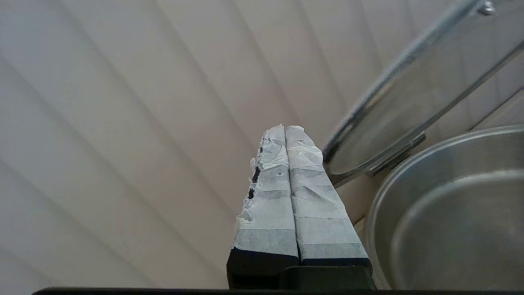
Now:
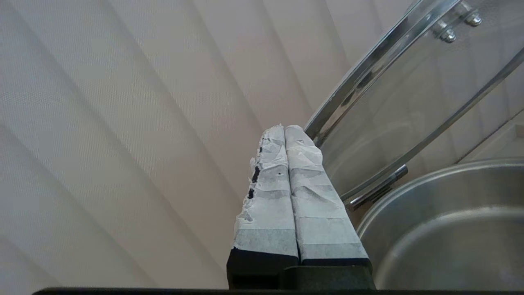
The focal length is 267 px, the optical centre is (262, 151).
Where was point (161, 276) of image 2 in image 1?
[202, 238]
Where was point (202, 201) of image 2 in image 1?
[236, 171]
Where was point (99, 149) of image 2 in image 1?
[146, 126]
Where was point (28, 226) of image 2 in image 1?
[90, 195]
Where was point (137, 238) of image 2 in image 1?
[181, 204]
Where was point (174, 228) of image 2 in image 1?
[212, 195]
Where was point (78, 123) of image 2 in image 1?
[127, 103]
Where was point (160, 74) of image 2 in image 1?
[197, 53]
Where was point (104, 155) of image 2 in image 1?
[150, 131]
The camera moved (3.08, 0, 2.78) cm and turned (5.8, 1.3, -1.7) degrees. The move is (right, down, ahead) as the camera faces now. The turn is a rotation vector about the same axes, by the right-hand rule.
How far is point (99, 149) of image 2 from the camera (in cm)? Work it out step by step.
Match in image 1: (146, 126)
Lens distortion: small
Without the rotation = (146, 126) rotated by (-5.8, -1.3, 1.7) degrees = (140, 149)
Shift in x = 140 − 99 = 41 px
Pixels from centre = 140 − 262 = -122 px
Depth = (focal length × move right − pixels from centre × move ahead) ÷ shift = (267 × 3.08 − (-122) × 2.78) ÷ 41 = (822.36 − (-339.16)) ÷ 41 = 1161.52 ÷ 41 = 28.3 cm
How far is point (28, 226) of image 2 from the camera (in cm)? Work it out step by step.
Match in image 1: (90, 195)
Lens distortion: small
Without the rotation = (90, 195) rotated by (-5.8, -1.3, 1.7) degrees = (76, 219)
Shift in x = 76 − 28 = 48 px
Pixels from centre = 76 − 262 = -186 px
Depth = (focal length × move right − pixels from centre × move ahead) ÷ shift = (267 × 3.08 − (-186) × 2.78) ÷ 48 = (822.36 − (-517.08)) ÷ 48 = 1339.44 ÷ 48 = 27.9 cm
